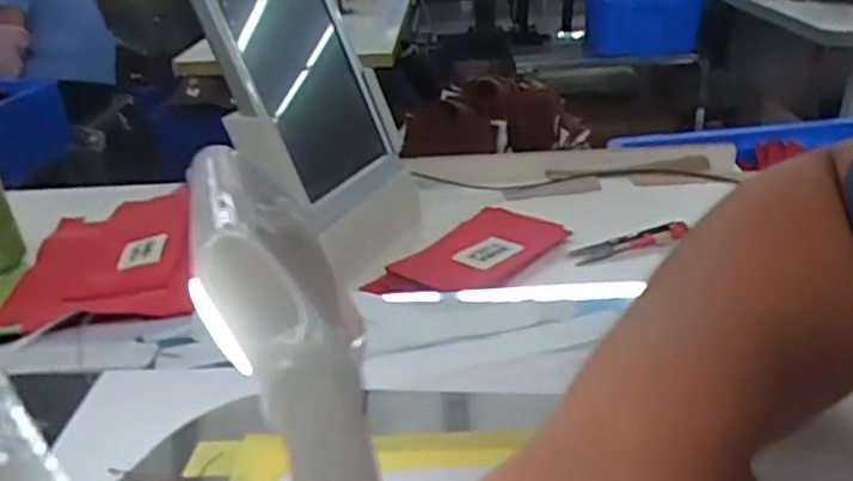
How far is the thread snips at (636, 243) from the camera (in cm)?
59.7
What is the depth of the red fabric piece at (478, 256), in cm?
59.1
